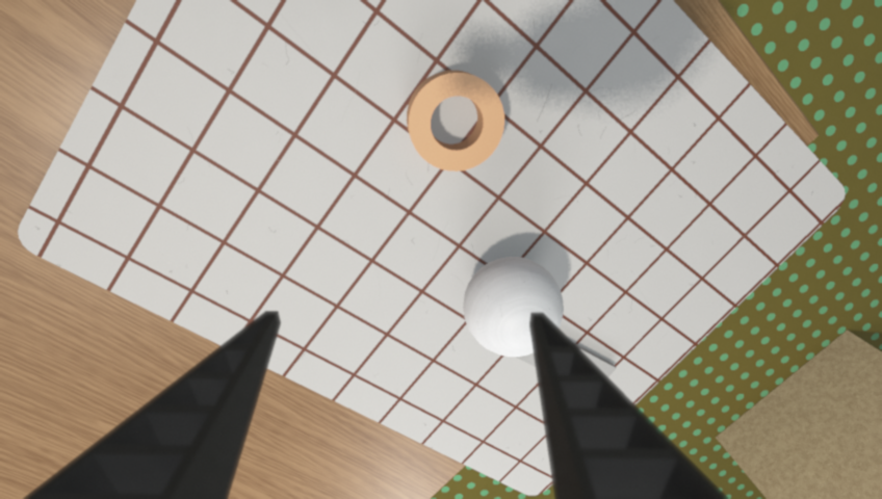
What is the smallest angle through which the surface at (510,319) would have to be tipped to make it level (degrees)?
24 degrees.
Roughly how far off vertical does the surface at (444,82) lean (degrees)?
89 degrees.
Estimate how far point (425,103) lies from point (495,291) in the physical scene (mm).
121 millimeters.
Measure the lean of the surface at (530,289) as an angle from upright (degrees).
41 degrees.
